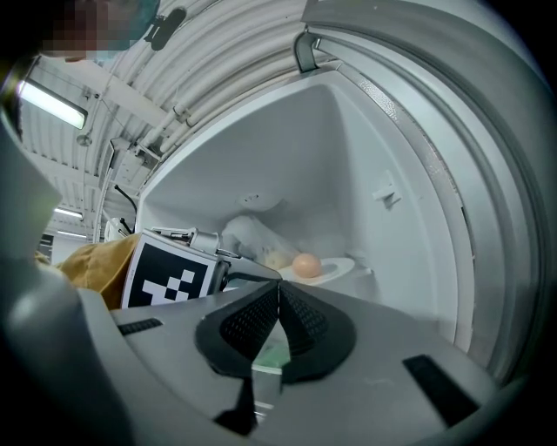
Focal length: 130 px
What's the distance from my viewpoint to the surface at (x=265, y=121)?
5.7 in
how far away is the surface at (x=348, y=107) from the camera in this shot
3.9 in
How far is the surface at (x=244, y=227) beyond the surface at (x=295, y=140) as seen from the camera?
7.0 in
